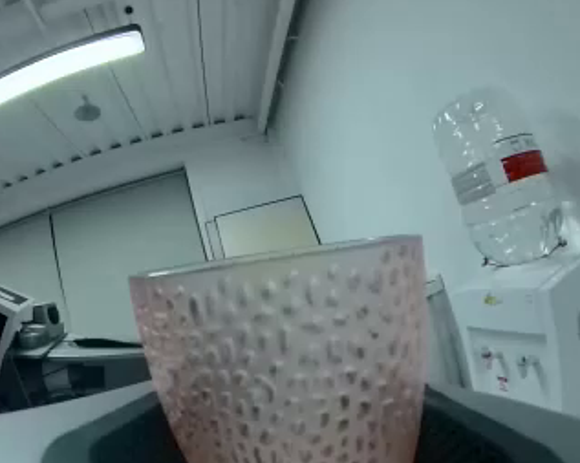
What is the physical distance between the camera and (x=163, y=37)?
1764mm

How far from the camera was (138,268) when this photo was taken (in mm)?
2838

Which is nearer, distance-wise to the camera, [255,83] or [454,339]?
[454,339]

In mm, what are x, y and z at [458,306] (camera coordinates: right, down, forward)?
(463, 204, 674)

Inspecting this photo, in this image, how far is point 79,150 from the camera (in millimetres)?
2607

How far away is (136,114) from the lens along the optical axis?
2475mm

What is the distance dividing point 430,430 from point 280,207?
2.75 m

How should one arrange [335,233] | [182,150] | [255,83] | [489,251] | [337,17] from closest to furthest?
[489,251], [337,17], [335,233], [255,83], [182,150]

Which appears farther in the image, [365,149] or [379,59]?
[365,149]

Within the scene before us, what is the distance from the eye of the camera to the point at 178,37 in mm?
1815

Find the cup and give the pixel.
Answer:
[290, 398]

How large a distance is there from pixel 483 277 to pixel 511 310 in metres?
0.14

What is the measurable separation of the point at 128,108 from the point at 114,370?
291.3cm

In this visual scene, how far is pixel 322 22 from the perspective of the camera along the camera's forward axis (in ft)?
5.16

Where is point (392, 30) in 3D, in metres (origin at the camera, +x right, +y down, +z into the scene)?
(0.457, -0.912, 1.055)

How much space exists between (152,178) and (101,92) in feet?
3.97

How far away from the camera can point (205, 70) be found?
7.435ft

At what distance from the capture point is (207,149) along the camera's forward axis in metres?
3.13
